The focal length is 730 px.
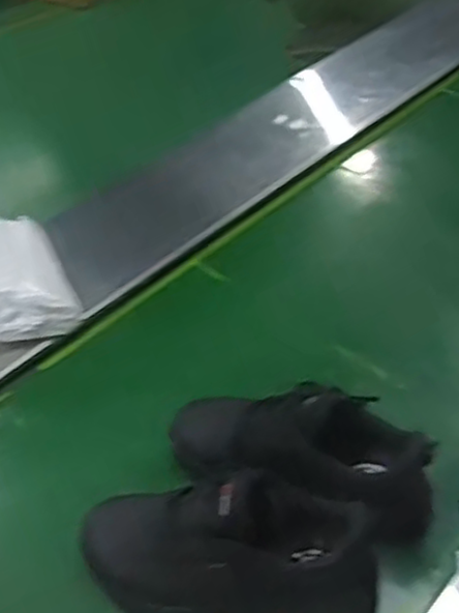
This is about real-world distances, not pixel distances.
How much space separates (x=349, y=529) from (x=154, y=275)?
0.564m

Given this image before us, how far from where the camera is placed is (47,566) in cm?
79.4

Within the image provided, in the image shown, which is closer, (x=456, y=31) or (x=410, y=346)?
(x=410, y=346)

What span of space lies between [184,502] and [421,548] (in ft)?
0.850

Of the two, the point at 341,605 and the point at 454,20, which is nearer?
the point at 341,605

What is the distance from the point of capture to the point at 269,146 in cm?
121.0

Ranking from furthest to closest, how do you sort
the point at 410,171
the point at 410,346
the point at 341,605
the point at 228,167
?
the point at 228,167 → the point at 410,171 → the point at 410,346 → the point at 341,605

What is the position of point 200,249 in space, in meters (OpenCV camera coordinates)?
(-0.043, -0.087, 1.092)

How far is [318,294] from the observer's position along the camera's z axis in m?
0.967

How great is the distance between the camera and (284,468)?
2.251 feet

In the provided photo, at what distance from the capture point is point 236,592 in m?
0.664

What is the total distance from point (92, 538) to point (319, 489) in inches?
9.17

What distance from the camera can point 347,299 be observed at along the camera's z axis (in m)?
0.941

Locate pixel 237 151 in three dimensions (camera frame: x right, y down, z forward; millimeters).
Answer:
(14, -269, 1249)

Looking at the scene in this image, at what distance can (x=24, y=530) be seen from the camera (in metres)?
0.823

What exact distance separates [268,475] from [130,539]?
0.521 ft

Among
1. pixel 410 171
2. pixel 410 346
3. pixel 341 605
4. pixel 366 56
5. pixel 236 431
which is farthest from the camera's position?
pixel 366 56

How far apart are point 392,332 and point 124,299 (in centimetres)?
40.3

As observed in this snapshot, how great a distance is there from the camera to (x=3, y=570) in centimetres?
79.8

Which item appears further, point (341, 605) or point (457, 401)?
point (457, 401)

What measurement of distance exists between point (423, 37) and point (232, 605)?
1.111 meters

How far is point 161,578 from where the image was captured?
2.265 feet

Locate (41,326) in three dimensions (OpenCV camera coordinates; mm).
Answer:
(-235, 24, 940)
